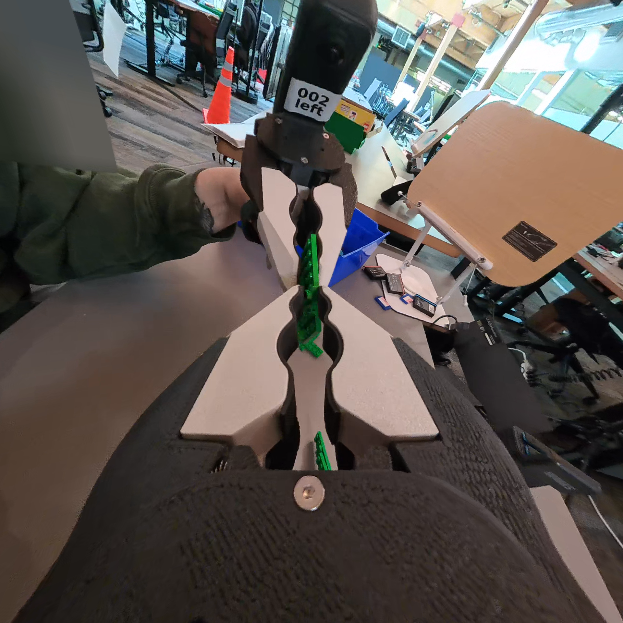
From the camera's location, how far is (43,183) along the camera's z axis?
0.941 feet

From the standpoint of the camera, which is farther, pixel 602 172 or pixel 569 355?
pixel 569 355

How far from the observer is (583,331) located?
5.623ft

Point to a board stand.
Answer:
[506,188]

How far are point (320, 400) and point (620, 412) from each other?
1.988 metres

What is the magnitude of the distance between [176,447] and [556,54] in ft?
24.773

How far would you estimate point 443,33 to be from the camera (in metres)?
4.864

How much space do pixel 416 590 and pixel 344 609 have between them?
0.011m

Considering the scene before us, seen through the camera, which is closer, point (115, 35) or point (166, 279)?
point (166, 279)

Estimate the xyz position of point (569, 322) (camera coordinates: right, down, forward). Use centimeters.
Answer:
(174.3, 7.6, 176.3)

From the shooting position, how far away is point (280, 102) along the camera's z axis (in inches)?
8.09

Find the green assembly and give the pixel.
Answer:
(307, 323)

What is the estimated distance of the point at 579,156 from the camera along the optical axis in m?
0.413

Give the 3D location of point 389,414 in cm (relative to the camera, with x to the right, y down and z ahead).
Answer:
(2.1, 2.7, 6.9)

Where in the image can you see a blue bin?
(357, 249)

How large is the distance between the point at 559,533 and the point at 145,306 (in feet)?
2.091

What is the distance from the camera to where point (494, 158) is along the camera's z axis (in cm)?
49.7

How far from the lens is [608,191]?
0.386 meters

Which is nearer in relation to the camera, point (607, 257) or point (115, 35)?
point (607, 257)

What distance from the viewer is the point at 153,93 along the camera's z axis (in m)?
2.956
